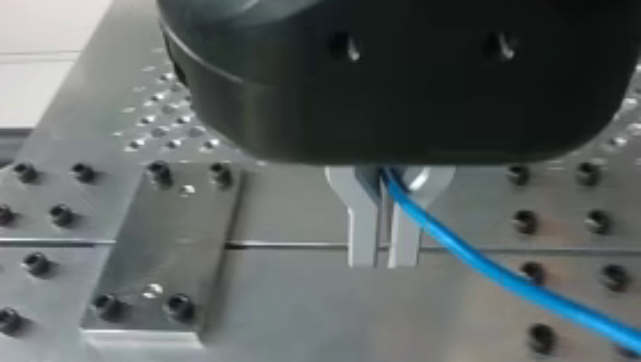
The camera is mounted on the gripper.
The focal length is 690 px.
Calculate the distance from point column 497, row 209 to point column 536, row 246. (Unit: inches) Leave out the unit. 1
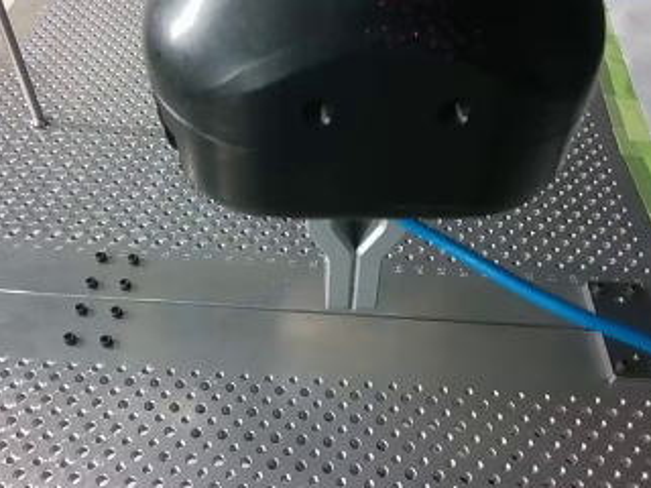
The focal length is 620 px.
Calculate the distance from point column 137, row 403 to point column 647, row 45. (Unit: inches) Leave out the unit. 32
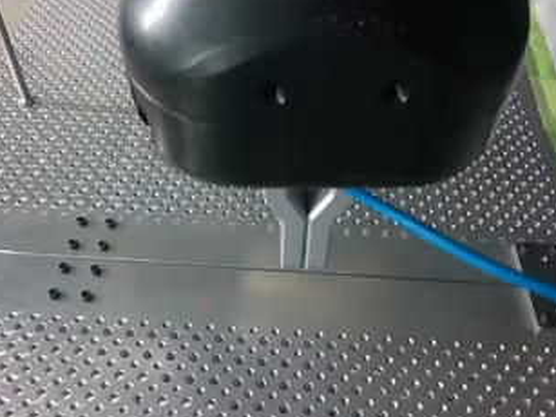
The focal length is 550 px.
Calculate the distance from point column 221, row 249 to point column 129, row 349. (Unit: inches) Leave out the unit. 5
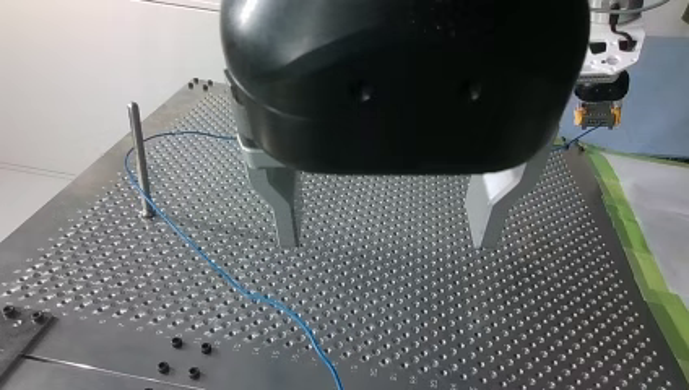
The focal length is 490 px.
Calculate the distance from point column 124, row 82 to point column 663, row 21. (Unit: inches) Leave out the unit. 62
